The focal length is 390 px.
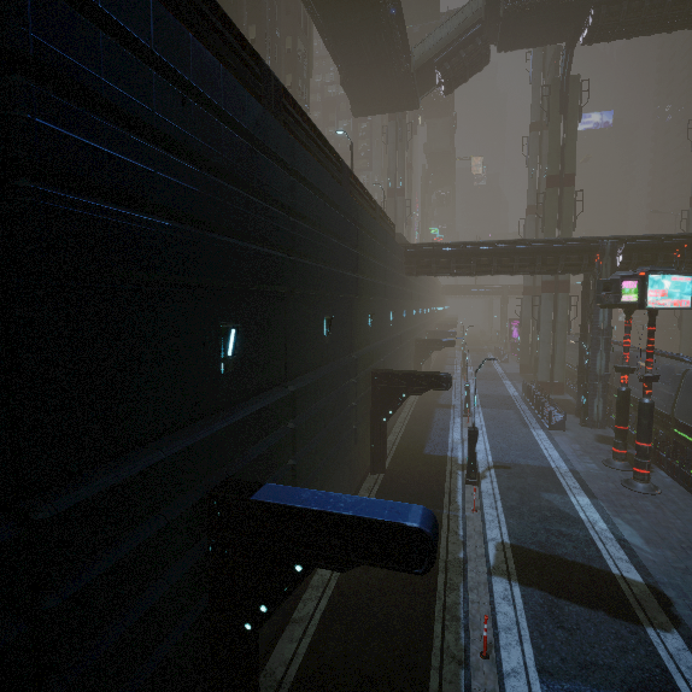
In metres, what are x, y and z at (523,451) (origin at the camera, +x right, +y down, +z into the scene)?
(9.76, 5.77, 21.22)

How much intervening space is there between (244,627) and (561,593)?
9.05 m

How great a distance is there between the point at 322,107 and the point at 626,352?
221ft

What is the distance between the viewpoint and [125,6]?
443 cm

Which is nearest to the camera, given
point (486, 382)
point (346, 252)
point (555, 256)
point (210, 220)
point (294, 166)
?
point (210, 220)

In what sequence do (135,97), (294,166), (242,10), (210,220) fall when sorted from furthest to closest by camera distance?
(242,10), (294,166), (210,220), (135,97)

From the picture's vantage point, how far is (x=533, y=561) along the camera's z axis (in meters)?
12.2

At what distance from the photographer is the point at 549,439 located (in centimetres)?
2313

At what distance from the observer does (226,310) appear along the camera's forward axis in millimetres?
6984

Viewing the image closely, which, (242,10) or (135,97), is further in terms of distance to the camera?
(242,10)

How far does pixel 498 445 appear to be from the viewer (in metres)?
22.1

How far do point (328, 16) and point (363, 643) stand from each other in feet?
104

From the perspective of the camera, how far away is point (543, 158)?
41865 millimetres

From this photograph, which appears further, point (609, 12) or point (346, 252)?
point (609, 12)

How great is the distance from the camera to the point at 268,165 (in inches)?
308

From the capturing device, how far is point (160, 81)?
4991 mm

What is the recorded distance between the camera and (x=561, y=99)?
31.5 metres

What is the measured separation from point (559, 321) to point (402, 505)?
33.5 metres

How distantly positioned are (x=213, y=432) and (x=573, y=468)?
1895cm

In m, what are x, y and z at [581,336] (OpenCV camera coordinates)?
(16.61, -0.65, 27.00)

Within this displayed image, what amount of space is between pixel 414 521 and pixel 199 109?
6793 mm

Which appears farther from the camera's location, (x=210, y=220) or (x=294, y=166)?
(x=294, y=166)

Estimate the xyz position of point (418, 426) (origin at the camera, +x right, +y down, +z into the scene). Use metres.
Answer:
(4.83, 5.28, 25.58)
